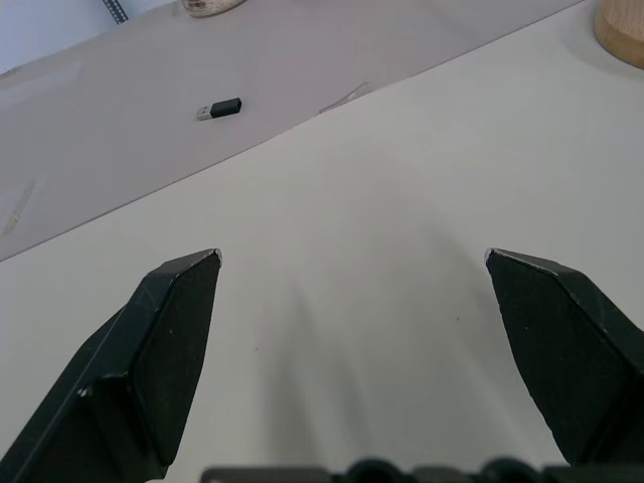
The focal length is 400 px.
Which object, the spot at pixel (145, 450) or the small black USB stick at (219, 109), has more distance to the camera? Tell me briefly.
That would be the small black USB stick at (219, 109).
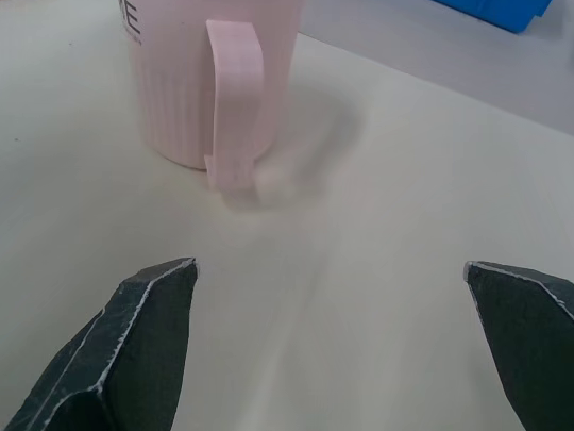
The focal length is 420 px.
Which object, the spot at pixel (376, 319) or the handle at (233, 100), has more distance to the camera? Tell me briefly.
That would be the spot at pixel (376, 319).
